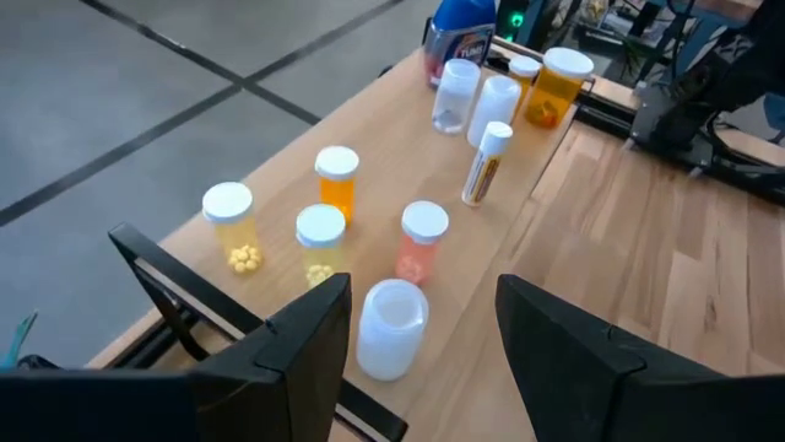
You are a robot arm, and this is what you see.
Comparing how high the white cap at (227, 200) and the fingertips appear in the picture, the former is higher.
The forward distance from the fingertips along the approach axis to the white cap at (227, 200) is 11 centimetres.
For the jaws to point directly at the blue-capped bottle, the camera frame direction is up.
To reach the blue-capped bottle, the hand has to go right.
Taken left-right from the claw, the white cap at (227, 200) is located 10 centimetres left.
